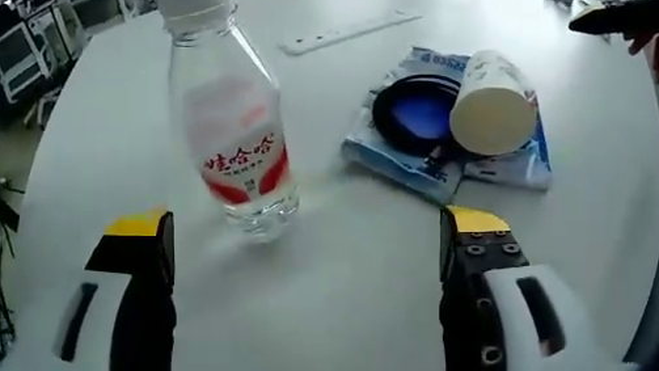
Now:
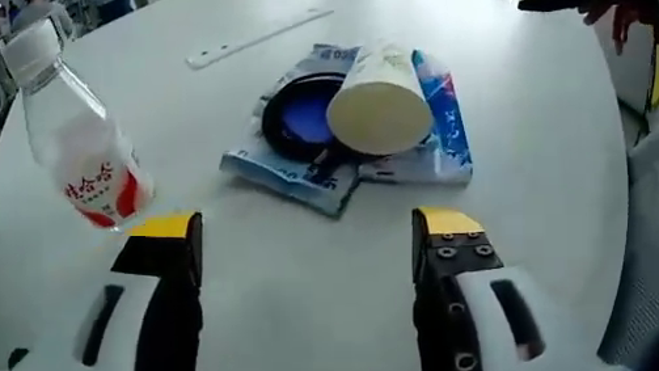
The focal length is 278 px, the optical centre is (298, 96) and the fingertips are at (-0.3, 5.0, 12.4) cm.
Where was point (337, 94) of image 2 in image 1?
[461, 96]
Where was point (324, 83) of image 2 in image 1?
[430, 84]
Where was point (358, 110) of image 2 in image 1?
[479, 113]
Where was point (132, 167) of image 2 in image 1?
[286, 141]
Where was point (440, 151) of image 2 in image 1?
[536, 157]
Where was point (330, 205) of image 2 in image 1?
[444, 196]
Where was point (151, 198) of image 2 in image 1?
[290, 177]
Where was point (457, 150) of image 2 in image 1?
[542, 158]
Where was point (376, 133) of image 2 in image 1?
[490, 135]
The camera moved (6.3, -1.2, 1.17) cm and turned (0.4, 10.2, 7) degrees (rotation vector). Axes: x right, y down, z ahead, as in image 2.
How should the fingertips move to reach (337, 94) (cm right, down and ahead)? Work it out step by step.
In image 1: (461, 96)
Lens distortion: too large to triangulate
Depth ~ 18.5 cm
Right of the camera = (x - centre x) * depth / focal length = (337 - 298) * 18.5 / 278 = 2.6 cm
Down from the camera = (y - centre y) * depth / focal length = (94 - 96) * 18.5 / 278 = -0.1 cm
Offset = (right, down, depth) - fingertips = (2.6, -0.1, 18.5) - (-0.3, 5.0, 12.4) = (2.9, -5.1, 6.1) cm
Between the fingers? no
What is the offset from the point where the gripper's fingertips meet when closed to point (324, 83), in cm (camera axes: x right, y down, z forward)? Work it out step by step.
In image 1: (430, 84)
Lens distortion: too large to triangulate
Depth ~ 29.2 cm
Right of the camera = (x - centre x) * depth / focal length = (324 - 298) * 29.2 / 278 = 2.7 cm
Down from the camera = (y - centre y) * depth / focal length = (83 - 96) * 29.2 / 278 = -1.4 cm
Offset = (right, down, depth) - fingertips = (2.7, -1.4, 29.2) - (-0.3, 5.0, 12.4) = (3.0, -6.4, 16.8) cm
Between the fingers? no
